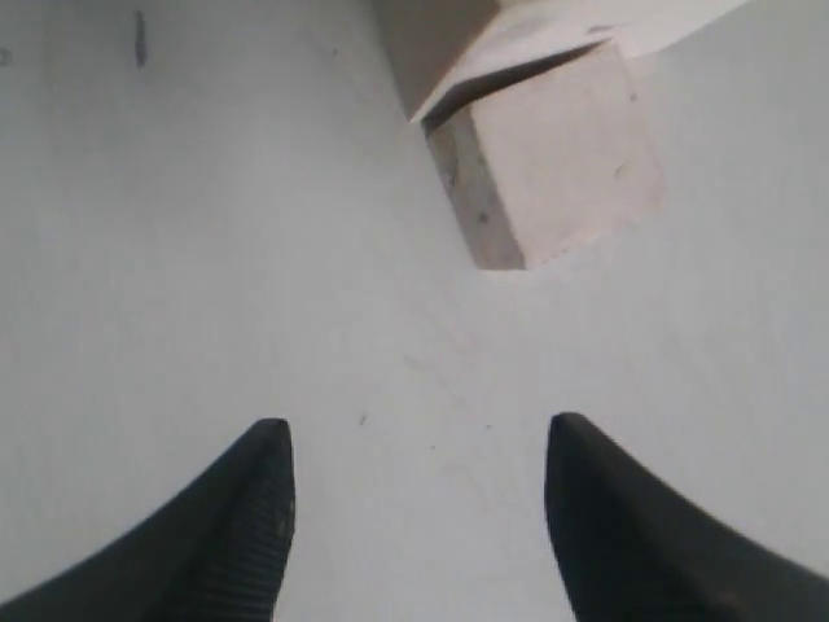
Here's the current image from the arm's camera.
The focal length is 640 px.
- My fingers vs the small pale wood cube at (x=548, y=162): how far apart, left to right in centimeters? Round it. Write numbers in words.
- right by three centimetres
- Is the large pale wood cube at (x=444, y=44) less than 5 centimetres from the gripper's fingertips? True or false?
- false
- what depth is the small pale wood cube at (x=548, y=162) at
[centimeters] Round it. Write numbers in words.
- fourteen centimetres
- up or down, tool frame, gripper line to the small pale wood cube at (x=548, y=162), how far
[centimeters] Round it. Write numbers in words.
- up by five centimetres
